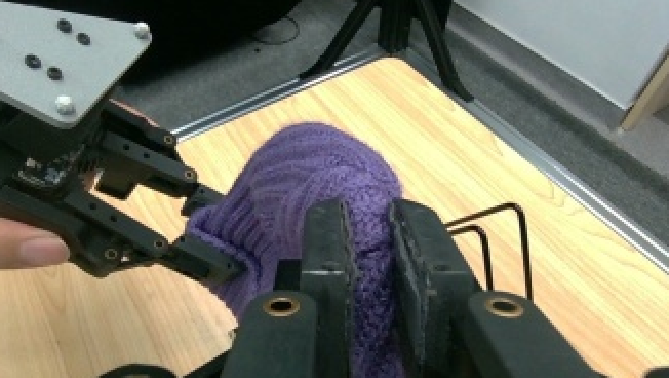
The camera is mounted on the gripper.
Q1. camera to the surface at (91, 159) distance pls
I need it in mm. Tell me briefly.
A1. Relative to the camera, the surface at (91, 159) sits at a depth of 214 millimeters.

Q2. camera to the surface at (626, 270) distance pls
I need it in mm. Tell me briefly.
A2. Relative to the camera, the surface at (626, 270) sits at a depth of 405 millimeters.

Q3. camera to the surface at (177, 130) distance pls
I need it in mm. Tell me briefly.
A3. Relative to the camera, the surface at (177, 130) sits at a depth of 1373 millimeters.

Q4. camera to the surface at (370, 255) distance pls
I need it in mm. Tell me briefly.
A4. Relative to the camera, the surface at (370, 255) sits at a depth of 99 millimeters.

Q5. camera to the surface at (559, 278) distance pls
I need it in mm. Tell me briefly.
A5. Relative to the camera, the surface at (559, 278) sits at a depth of 400 millimeters.

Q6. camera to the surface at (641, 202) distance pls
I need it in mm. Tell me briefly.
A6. Relative to the camera, the surface at (641, 202) sits at a depth of 1201 millimeters.

